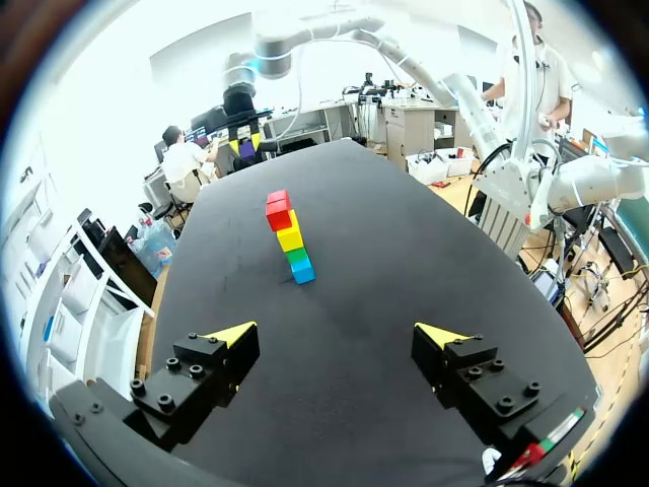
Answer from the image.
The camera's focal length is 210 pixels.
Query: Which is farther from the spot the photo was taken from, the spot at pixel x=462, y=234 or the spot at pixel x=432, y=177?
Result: spot at pixel x=432, y=177
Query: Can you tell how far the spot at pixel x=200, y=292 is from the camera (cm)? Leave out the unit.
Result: 35.1
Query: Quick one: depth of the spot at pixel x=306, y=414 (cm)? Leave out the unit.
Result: 19.7
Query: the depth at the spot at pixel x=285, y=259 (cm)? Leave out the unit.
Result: 38.4
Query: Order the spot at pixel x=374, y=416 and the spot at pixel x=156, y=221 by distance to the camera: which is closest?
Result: spot at pixel x=374, y=416
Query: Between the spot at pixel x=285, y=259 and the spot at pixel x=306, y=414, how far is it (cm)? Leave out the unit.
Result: 26.4
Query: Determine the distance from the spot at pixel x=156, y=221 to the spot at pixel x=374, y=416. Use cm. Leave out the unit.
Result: 232.0
